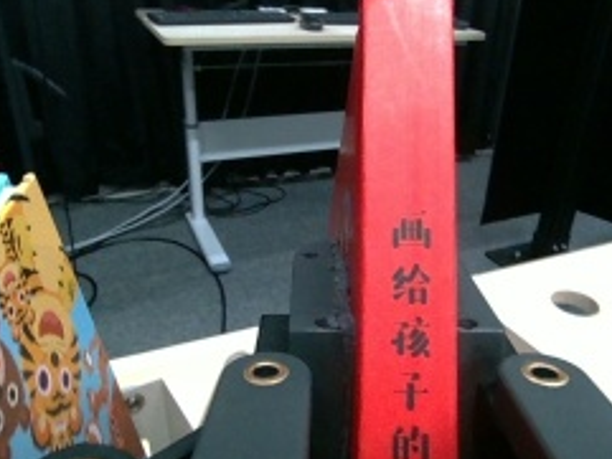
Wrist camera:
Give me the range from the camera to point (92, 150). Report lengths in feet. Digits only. 7.0
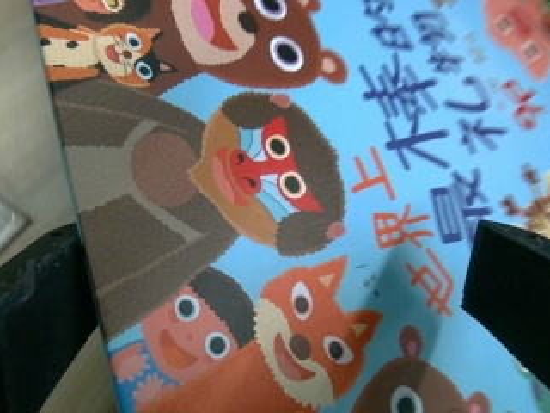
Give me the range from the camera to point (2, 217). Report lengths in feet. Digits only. 0.4
